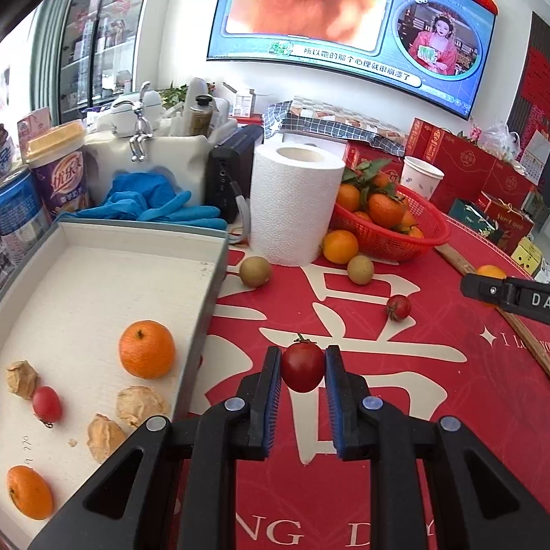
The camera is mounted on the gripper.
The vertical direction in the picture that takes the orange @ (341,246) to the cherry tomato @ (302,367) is down.
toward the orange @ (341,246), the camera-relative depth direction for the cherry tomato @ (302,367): farther
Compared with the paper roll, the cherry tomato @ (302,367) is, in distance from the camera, closer.
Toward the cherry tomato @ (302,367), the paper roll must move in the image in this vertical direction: down.
